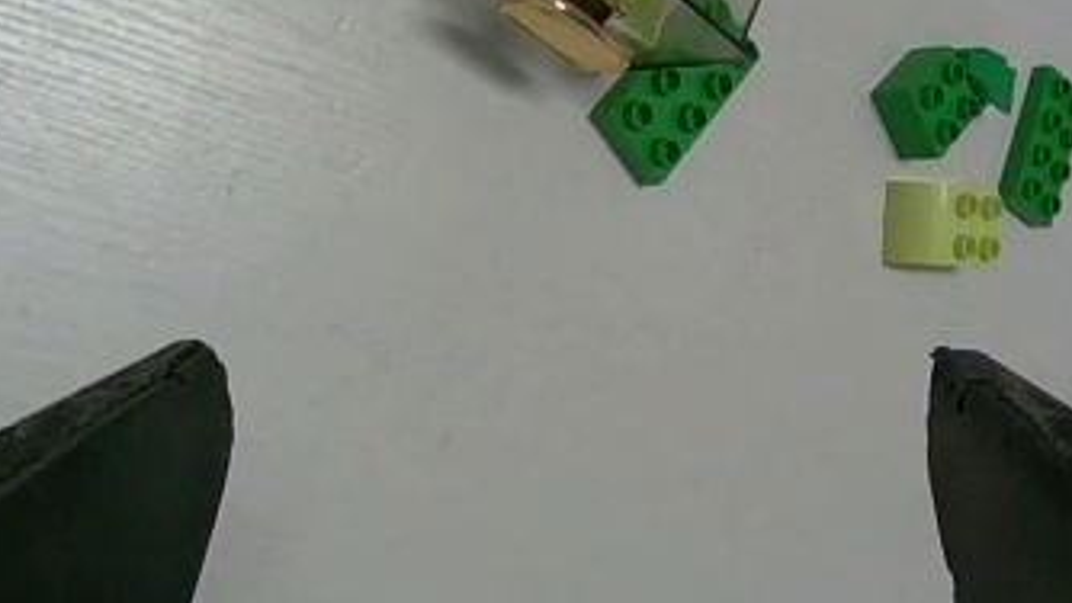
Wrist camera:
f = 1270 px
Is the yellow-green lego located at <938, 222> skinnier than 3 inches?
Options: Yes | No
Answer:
Yes
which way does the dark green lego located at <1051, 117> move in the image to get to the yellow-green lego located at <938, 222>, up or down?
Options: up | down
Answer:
down
